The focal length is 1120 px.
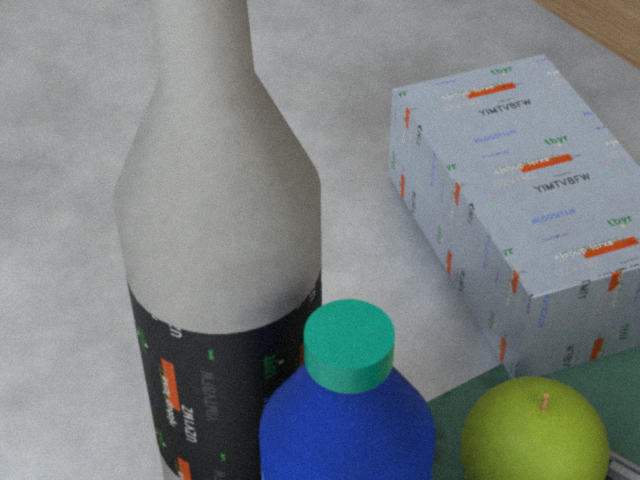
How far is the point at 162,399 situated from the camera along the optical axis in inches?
17.95

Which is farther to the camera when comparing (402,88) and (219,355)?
(402,88)

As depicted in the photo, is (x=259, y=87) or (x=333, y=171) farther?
(x=333, y=171)

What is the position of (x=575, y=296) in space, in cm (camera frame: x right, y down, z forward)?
(12.4, 2.7, 54.3)

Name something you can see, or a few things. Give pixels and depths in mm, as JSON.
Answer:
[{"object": "box", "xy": [524, 210], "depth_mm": 573}]

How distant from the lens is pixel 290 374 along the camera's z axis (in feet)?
1.451

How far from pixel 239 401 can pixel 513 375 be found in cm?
19.1

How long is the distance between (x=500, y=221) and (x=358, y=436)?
218 millimetres

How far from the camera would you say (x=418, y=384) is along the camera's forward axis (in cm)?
58.0

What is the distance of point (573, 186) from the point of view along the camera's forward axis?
1.921 feet

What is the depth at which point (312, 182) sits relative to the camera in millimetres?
403

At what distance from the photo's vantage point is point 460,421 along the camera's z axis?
1.847 ft

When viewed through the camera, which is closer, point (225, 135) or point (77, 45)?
point (225, 135)

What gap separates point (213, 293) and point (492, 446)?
0.165 m

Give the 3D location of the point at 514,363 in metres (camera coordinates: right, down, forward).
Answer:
(0.099, 0.063, 0.572)

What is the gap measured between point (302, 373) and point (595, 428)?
0.170 meters

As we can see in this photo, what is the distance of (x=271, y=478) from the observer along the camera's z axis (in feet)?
1.314

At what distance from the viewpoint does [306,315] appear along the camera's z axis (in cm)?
42.9
